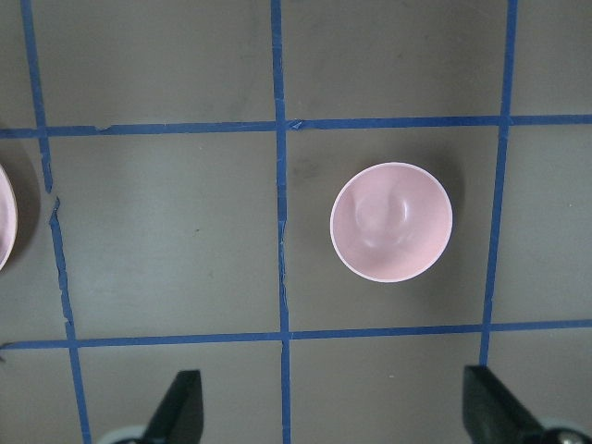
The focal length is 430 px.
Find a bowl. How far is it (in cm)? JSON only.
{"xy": [391, 215], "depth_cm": 46.4}
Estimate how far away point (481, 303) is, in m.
0.49
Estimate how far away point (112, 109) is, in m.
0.43
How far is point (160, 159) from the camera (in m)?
0.44
